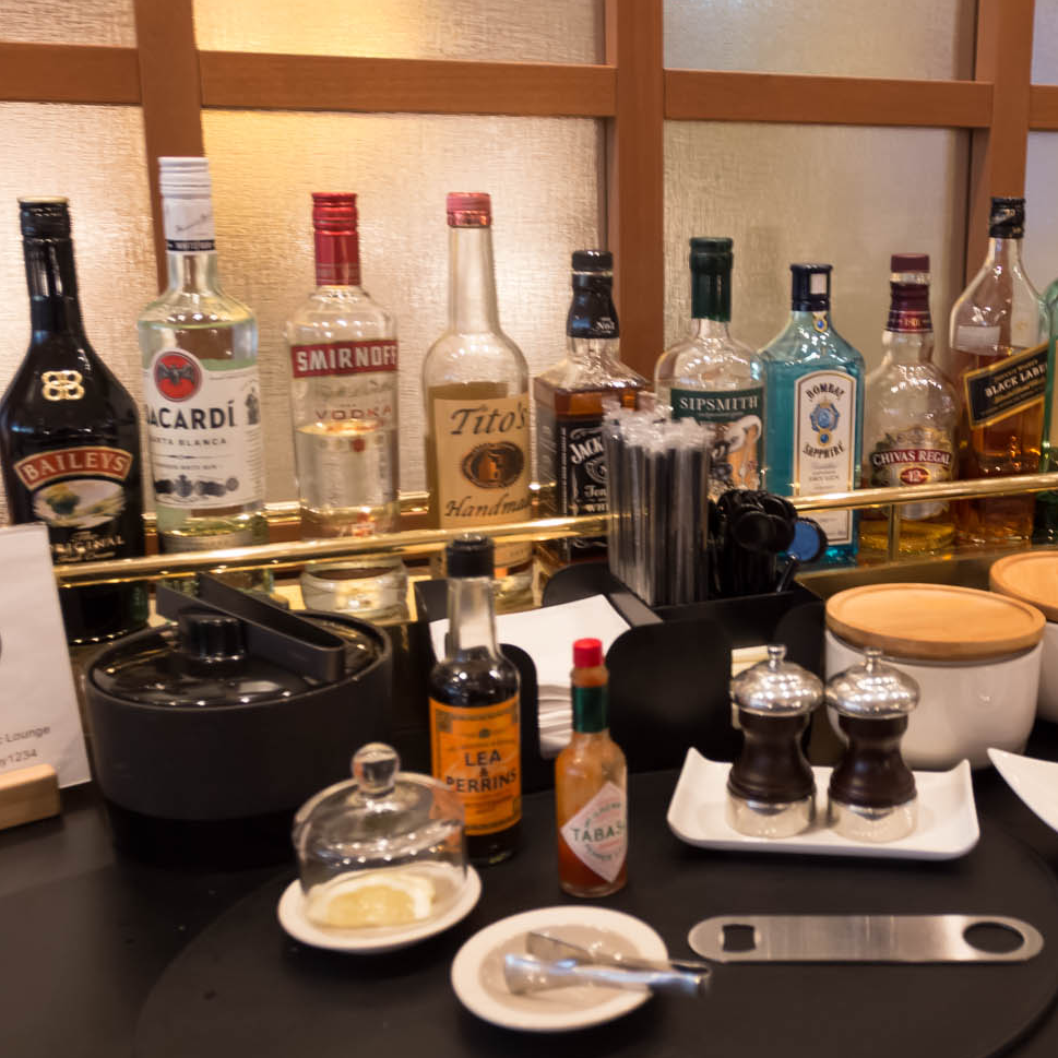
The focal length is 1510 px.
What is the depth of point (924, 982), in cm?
71.6
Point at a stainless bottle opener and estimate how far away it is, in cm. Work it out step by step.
Location: (862, 939)
Endpoints: (691, 939), (1045, 939)
Size in pixels = 1045 - 691 = 354 px
Real size ≈ 17.5 cm
Distance = focal length × real size / size in pixels = 1510 × 17.5 / 354 = 74.6 cm
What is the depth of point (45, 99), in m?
1.094
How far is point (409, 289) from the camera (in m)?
1.252
